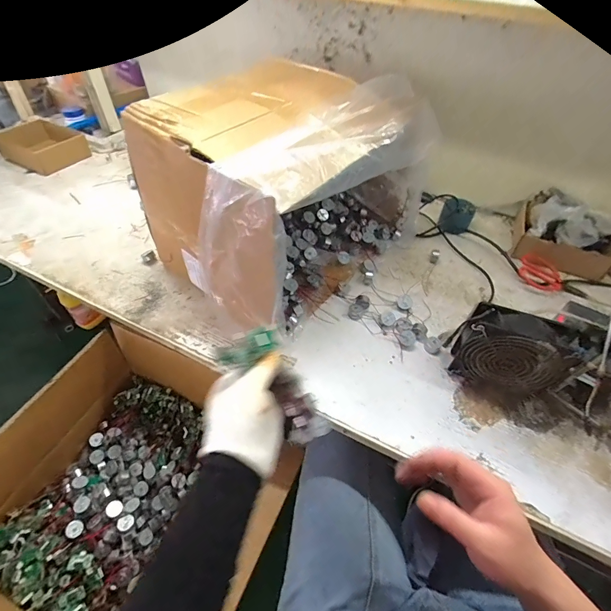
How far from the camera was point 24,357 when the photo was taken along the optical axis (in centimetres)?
124.4

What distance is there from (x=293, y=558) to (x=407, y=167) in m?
0.61

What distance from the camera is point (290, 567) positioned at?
45.7cm

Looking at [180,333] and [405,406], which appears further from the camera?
[180,333]

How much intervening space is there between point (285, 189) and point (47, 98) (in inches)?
39.54

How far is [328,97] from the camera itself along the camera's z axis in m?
0.52

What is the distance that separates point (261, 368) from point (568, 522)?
38.1 centimetres

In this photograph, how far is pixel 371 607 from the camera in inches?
15.95

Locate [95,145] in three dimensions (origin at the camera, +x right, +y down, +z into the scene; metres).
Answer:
(-0.530, -0.404, 0.872)

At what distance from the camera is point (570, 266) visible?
0.63 metres

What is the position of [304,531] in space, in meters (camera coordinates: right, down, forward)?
(-0.001, 0.302, 0.461)

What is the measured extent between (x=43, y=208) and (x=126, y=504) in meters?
0.59

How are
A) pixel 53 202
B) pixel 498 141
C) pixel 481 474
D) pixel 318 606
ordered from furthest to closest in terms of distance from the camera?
pixel 498 141
pixel 53 202
pixel 318 606
pixel 481 474

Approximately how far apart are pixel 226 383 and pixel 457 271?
0.49 m

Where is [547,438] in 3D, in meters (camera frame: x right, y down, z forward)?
(0.314, 0.173, 0.447)

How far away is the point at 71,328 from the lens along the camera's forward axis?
50.17 inches

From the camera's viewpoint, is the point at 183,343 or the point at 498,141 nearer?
the point at 183,343

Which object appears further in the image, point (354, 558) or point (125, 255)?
point (125, 255)

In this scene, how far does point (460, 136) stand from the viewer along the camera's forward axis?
989 millimetres

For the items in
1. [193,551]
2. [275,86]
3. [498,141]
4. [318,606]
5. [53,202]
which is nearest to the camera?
[318,606]

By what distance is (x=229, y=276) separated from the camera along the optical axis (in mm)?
439

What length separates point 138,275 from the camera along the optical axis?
0.61 metres

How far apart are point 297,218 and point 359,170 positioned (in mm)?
230
